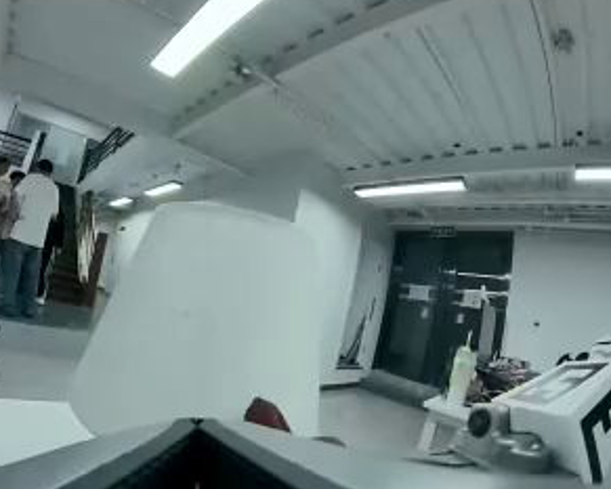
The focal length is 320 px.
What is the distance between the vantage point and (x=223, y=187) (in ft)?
14.894

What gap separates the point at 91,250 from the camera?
14.488 ft

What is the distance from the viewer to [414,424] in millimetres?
3471

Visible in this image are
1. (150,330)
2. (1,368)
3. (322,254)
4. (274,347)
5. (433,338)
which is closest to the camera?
(150,330)

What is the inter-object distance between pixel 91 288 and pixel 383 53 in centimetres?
489.3

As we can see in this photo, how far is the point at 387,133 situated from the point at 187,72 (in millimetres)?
2027

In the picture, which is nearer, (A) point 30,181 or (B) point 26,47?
(B) point 26,47

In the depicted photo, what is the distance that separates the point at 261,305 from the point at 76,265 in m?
5.541

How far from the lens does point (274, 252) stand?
229 mm

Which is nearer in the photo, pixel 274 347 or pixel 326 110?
pixel 274 347

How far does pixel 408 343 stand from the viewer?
190.96 inches

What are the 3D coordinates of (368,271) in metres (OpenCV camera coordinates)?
(0.939, 0.396, 4.903)

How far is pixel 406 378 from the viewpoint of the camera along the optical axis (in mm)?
4733

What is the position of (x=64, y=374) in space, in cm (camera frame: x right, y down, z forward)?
(-202.1, 115.7, 205.6)

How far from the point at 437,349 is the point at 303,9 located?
4438 mm

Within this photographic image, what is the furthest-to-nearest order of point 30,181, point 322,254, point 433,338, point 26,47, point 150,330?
point 433,338 > point 322,254 > point 30,181 > point 26,47 > point 150,330

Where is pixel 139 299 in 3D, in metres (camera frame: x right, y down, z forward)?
(-0.111, 0.037, 0.192)

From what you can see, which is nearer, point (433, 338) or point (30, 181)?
point (30, 181)

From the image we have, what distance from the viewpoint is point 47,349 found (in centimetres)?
235.6

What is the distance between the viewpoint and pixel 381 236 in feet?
16.929

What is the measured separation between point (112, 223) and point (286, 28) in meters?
4.698

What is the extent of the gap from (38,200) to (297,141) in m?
2.935

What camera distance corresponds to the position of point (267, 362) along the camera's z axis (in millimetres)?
209
